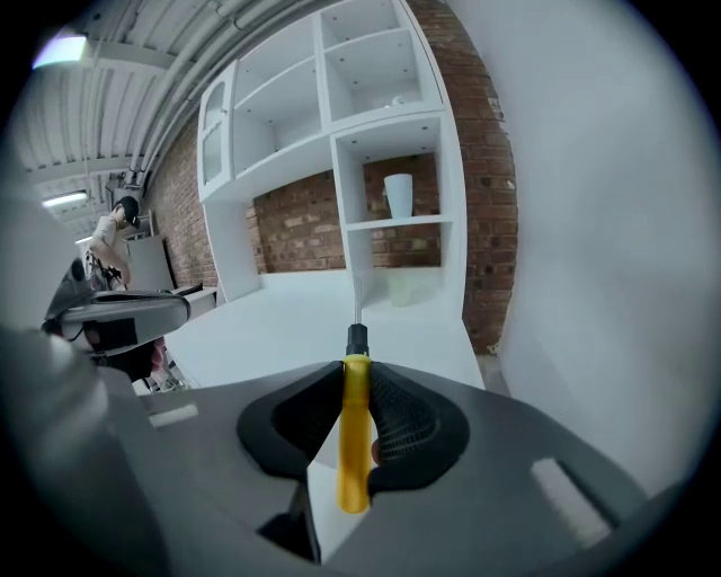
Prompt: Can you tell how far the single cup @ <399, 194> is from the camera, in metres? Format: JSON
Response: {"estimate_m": 0.428}

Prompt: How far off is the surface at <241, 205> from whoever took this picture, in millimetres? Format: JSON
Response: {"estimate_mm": 795}

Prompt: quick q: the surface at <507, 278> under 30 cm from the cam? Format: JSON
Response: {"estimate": false}

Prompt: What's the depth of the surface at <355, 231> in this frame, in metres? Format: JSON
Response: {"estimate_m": 0.477}

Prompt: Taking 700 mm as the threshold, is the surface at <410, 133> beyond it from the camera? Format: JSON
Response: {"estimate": false}

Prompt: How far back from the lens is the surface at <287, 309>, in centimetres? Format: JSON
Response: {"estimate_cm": 58.8}

